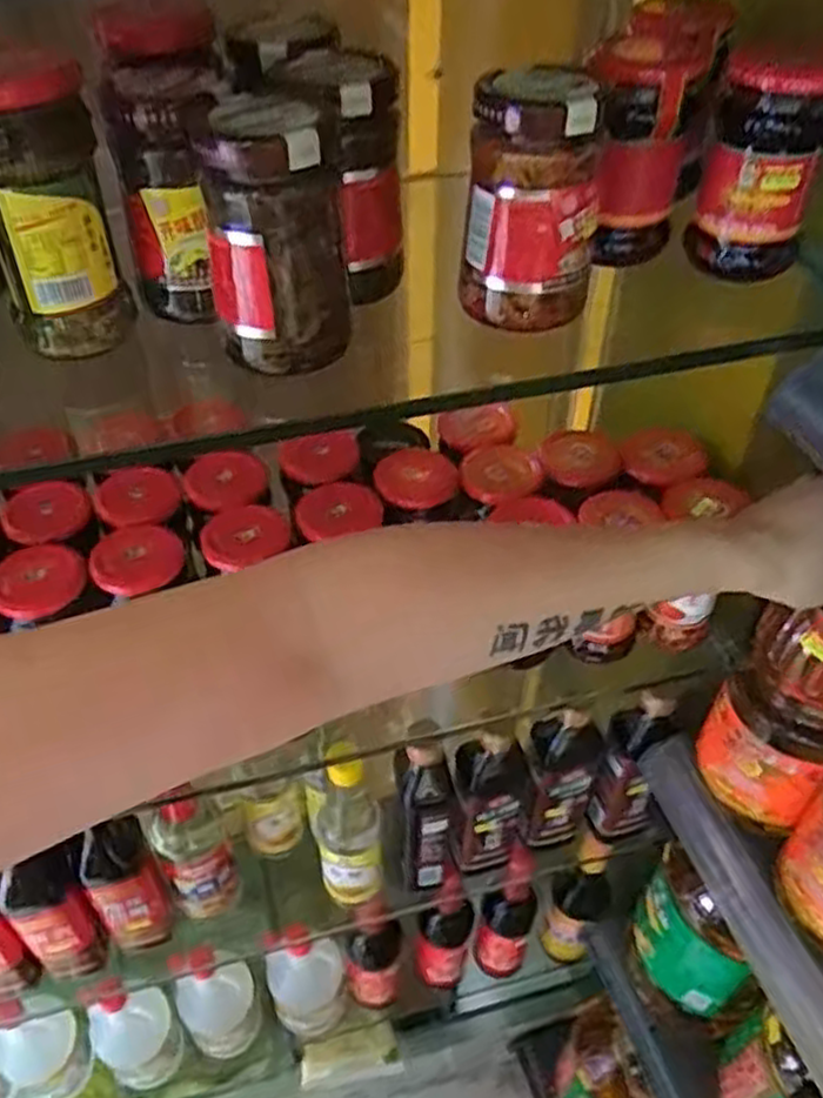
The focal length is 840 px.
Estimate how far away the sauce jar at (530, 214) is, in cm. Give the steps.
Opposite edges: (542, 64), (522, 333)
Physical size ≈ 14.3 cm
Size in pixels = √((542 − 522)² + (333 − 64)²) = 270 px
Distance = focal length × physical size / size in pixels = 840 × 14.3 / 270 = 44.5 cm
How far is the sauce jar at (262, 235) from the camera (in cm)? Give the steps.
Opposite edges: (260, 95), (287, 375)
Physical size ≈ 14.0 cm
Size in pixels = √((287 − 260)² + (375 − 95)²) = 281 px
Distance = focal length × physical size / size in pixels = 840 × 14.0 / 281 = 41.9 cm
